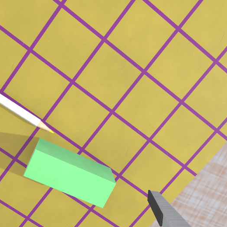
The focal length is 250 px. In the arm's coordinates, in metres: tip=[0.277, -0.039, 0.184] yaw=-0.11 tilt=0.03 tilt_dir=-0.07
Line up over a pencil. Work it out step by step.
Pencil: at (4, 101)
Spot straight below the gripper: (65, 119)
Gap right in the picture: about -0.070 m
Gap up in the picture: about 0.021 m
Picture right, in the arm's axes = (cos(yaw), sin(yaw)) = (cos(-0.11), sin(-0.11)) = (0.994, -0.110)
Picture up, in the arm's axes = (-sin(yaw), cos(yaw)) = (0.110, 0.994)
Move = gap right * picture right + gap up * picture up = -0.070 * (0.994, -0.110) + 0.021 * (0.110, 0.994) = (-0.067, 0.029) m
Goal = tip + move = (0.277, -0.039) + (-0.067, 0.029) = (0.210, -0.010) m
Distance to move = sqrt((-0.067)^2 + 0.029^2) = 0.073 m
Lined up before the move (within 0.02 m)? 0.073 >= 0.02, so no
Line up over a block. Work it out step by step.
Block: at (70, 173)
Spot straight below the gripper: (65, 119)
Gap right in the picture: about 0.005 m
Gap up in the picture: about -0.050 m
Picture right, in the arm's axes = (cos(yaw), sin(yaw)) = (cos(-0.11), sin(-0.11)) = (0.994, -0.110)
Picture up, in the arm's axes = (-sin(yaw), cos(yaw)) = (0.110, 0.994)
Move = gap right * picture right + gap up * picture up = 0.005 * (0.994, -0.110) + (-0.050) * (0.110, 0.994) = (-0.001, -0.050) m
Goal = tip + move = (0.277, -0.039) + (-0.001, -0.050) = (0.276, -0.089) m
Distance to move = sqrt((-0.001)^2 + (-0.050)^2) = 0.050 m
Lined up before the move (within 0.02 m)? 0.050 >= 0.02, so no
